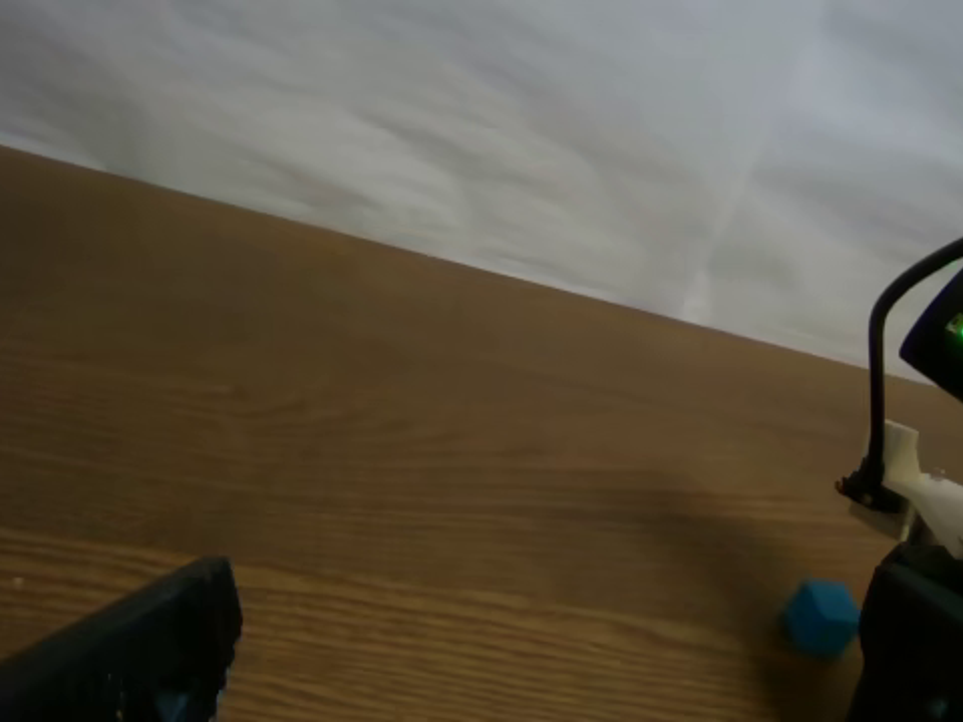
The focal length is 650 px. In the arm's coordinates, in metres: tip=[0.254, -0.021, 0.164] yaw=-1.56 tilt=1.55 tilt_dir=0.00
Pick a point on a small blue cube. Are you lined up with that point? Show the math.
Small blue cube: at (821, 614)
Where the gripper would land if lowered vertically: below the picture
Error right in the picture ≈ 0.187 m
Error up in the picture ≈ 0.175 m
Picture right, in the arm's axes = (cos(yaw), sin(yaw)) = (cos(-1.56), sin(-1.56)) = (0.011, -1.000)
Picture up, in the arm's axes = (-sin(yaw), cos(yaw)) = (1.000, 0.011)
Move = error right · picture right + error up · picture up = 0.187 · (0.011, -1.000) + 0.175 · (1.000, 0.011) = (0.177, -0.185) m
Goal = tip + move = (0.254, -0.021) + (0.177, -0.185) = (0.431, -0.206) m
Length of the move = √(0.177² + (-0.185)²) = 0.256 m
Lined up (within 0.02 m)? 0.256 ≥ 0.02, so no
